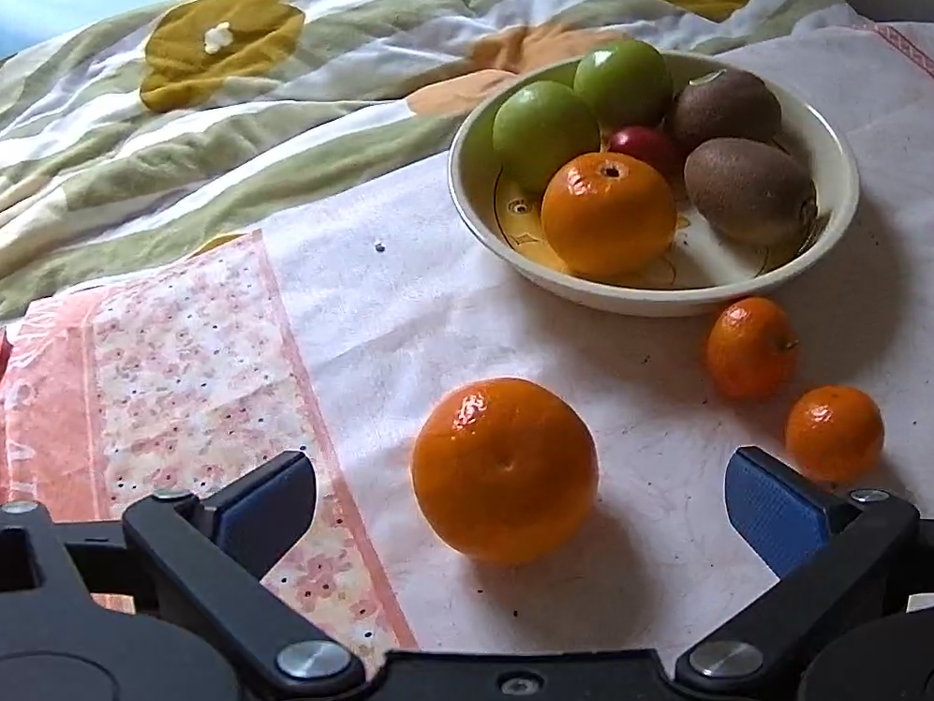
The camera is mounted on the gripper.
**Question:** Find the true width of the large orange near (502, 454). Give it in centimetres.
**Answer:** About 6.1 centimetres.

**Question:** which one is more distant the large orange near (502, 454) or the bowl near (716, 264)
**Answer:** The bowl.

